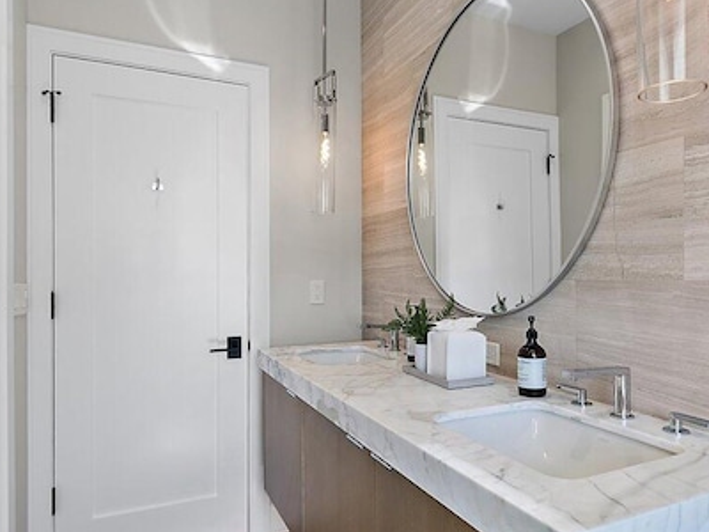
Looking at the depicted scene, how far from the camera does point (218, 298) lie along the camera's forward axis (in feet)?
8.37

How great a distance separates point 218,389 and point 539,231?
1.66 m

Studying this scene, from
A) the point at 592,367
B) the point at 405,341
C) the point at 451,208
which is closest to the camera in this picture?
the point at 592,367

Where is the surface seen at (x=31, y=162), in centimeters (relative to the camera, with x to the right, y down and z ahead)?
(-128, -41, 228)

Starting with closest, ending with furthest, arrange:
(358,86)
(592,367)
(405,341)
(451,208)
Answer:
(592,367), (451,208), (405,341), (358,86)

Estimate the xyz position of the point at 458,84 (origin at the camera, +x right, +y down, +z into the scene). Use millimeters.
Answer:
(387, -667, 1972)

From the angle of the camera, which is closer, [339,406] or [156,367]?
[339,406]

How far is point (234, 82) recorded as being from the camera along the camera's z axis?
8.54 ft

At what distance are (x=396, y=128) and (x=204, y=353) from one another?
1.34 m

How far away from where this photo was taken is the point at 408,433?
1124 millimetres

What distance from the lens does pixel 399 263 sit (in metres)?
2.43

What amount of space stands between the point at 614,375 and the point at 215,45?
2240 mm

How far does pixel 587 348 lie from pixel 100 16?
2.34m

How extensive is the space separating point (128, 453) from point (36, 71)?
161 centimetres

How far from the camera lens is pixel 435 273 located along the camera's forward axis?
2095mm

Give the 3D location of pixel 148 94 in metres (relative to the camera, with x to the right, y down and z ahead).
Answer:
(-0.89, -0.75, 2.46)

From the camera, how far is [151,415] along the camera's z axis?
8.02 feet

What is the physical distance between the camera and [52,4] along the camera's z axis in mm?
2332

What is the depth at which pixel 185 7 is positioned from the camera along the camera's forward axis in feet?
8.31

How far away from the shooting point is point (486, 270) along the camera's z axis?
1.81m

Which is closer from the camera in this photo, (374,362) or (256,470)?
(374,362)

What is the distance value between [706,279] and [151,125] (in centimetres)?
222

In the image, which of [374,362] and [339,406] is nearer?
[339,406]
